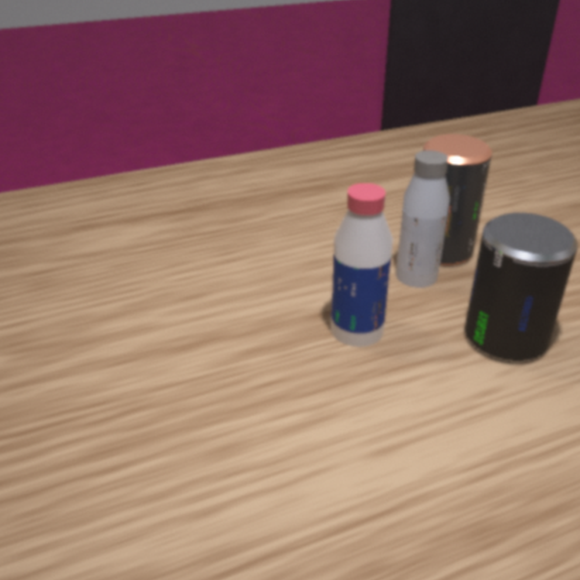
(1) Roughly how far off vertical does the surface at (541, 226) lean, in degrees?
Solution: 90
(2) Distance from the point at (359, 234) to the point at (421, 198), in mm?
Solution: 109
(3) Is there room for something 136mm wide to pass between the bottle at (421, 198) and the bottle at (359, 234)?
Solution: no
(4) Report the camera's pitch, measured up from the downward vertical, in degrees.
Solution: 54
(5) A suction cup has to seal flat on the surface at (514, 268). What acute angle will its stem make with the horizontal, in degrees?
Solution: 0
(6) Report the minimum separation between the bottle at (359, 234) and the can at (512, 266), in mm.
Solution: 72
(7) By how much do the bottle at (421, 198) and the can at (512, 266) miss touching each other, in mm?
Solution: 60
